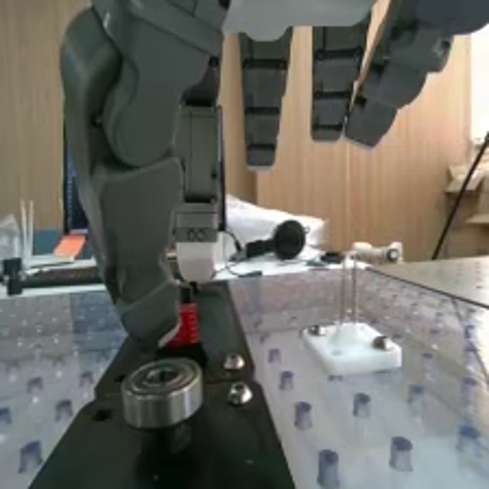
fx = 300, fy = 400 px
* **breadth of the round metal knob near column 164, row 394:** 23 mm.
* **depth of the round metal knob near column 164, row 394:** 83 mm.
